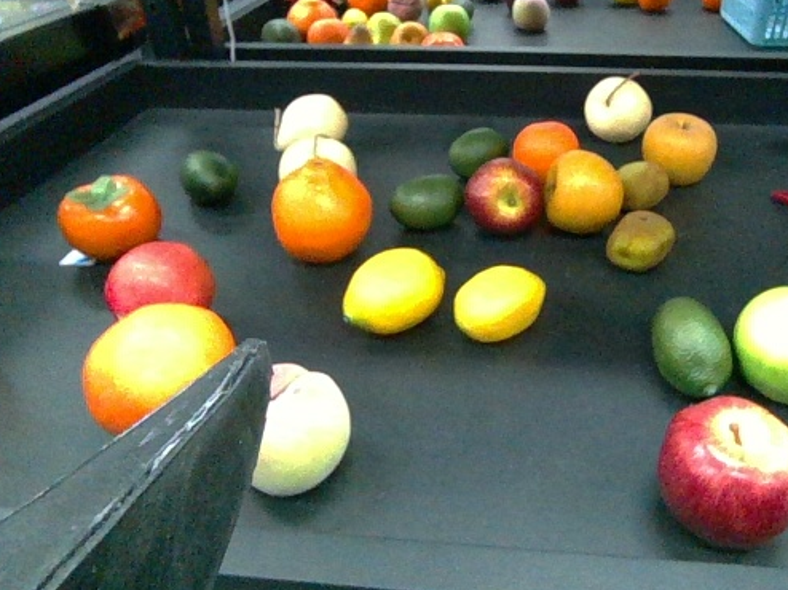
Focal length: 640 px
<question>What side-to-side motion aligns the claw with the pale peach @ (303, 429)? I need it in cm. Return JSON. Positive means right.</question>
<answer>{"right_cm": -12.1}</answer>
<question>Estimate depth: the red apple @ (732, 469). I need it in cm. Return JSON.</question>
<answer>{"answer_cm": 34.9}</answer>
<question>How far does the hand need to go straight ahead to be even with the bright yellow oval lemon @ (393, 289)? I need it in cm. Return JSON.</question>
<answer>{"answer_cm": 35.7}</answer>
